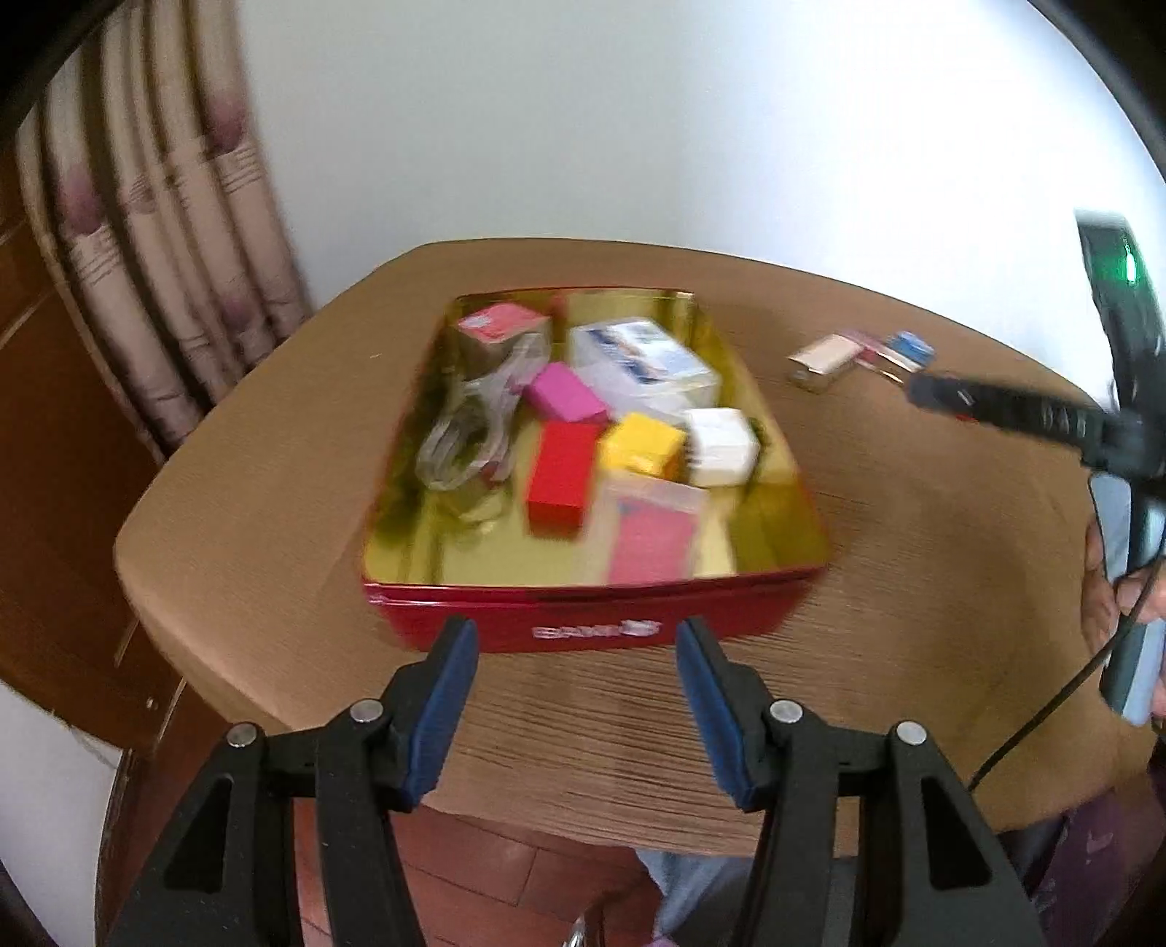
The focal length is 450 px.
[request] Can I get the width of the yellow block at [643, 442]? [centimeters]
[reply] That'd be about 3.9 centimeters.
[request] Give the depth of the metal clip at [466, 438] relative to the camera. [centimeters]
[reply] Maybe 23.0 centimeters.
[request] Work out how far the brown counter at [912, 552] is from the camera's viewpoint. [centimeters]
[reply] Its depth is about 18.4 centimeters.
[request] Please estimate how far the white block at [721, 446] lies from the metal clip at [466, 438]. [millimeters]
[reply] approx 129 millimeters
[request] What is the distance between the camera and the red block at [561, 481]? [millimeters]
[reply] It's 202 millimeters away.
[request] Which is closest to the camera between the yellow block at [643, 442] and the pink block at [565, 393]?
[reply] That's the yellow block.
